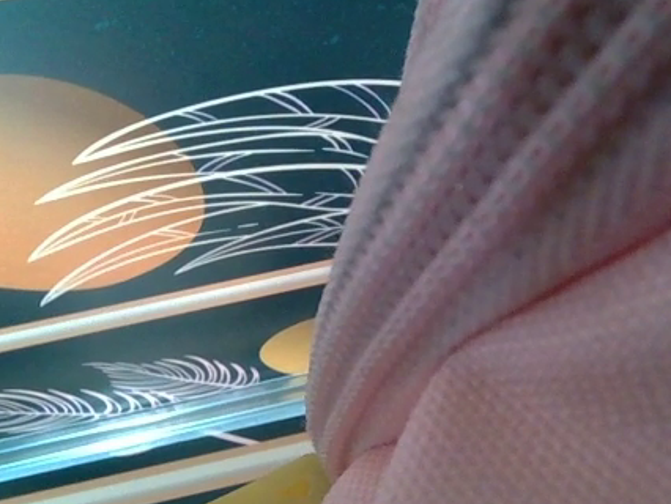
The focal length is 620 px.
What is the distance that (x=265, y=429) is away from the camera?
2.611 ft

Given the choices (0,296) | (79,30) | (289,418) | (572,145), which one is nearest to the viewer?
(572,145)

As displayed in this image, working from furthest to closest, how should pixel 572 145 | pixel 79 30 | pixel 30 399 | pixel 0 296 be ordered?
pixel 30 399, pixel 0 296, pixel 79 30, pixel 572 145

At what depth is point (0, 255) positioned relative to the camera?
0.473m

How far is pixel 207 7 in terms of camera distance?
0.333 m

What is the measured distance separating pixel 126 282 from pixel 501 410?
20.41 inches

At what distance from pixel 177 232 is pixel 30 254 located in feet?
0.364

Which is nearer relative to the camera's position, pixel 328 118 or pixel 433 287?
pixel 433 287

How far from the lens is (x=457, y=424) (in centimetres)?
6.2

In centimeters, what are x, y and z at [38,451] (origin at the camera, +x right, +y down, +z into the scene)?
(-37.1, 24.9, 77.7)

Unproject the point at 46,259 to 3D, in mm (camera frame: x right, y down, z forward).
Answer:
(-226, 6, 489)

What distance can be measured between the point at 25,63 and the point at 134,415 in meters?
0.546

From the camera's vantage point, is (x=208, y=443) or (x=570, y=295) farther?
(x=208, y=443)

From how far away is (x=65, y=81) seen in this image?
13.94 inches

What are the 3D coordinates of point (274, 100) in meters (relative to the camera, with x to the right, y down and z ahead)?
(-0.039, -0.097, 0.399)

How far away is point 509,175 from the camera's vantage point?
60 mm

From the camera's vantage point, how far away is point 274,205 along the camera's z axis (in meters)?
0.491

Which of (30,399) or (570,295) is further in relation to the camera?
(30,399)

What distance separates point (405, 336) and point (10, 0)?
0.321m

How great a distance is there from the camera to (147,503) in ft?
2.484

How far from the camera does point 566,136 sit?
2.24 inches

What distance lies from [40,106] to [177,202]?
0.403 ft

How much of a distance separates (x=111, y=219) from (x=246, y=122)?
0.446ft
